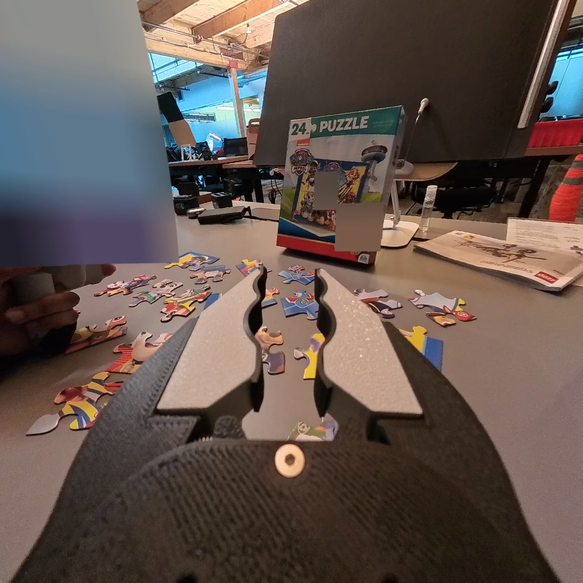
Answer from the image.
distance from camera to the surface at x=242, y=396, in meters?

approx. 0.07 meters

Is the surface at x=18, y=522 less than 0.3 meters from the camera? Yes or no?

yes

